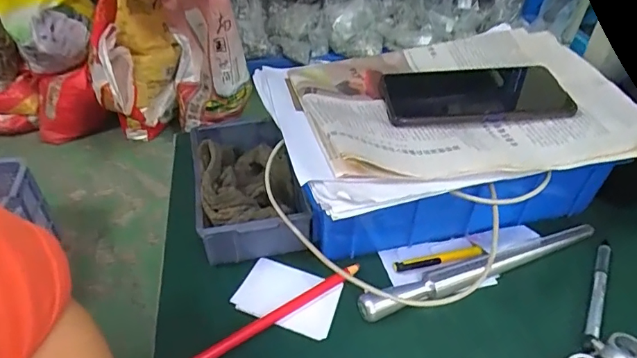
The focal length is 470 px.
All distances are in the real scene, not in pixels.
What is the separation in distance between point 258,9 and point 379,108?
5.168ft

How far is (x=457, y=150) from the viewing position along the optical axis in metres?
0.37

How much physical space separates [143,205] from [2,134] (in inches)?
40.64

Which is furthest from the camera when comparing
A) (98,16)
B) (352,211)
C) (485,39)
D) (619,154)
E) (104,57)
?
(98,16)

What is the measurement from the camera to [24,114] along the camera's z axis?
2157 millimetres

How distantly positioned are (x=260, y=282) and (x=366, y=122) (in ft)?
0.54

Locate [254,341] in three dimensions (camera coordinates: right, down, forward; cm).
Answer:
(-5.0, 12.6, 36.3)

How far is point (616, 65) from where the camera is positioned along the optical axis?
0.44m

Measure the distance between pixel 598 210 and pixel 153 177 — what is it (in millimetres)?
1445

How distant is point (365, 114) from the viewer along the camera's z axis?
15.74 inches

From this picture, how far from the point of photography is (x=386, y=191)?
13.09 inches

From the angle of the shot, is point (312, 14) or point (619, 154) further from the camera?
point (312, 14)

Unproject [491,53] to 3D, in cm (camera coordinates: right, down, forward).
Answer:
(17.4, -12.7, 47.0)

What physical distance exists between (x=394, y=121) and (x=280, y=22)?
65.43 inches

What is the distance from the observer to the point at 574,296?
0.39 metres

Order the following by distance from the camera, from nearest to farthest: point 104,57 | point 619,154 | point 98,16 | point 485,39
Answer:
1. point 619,154
2. point 485,39
3. point 104,57
4. point 98,16

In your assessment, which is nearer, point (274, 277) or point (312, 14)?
point (274, 277)

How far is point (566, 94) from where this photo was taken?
412 millimetres

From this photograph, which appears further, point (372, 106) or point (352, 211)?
point (372, 106)

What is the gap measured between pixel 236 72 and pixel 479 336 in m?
1.39

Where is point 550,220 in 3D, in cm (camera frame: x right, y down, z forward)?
(22.4, 4.1, 45.1)

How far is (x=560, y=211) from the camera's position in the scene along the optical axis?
44.5cm

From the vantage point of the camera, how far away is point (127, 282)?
1339 millimetres
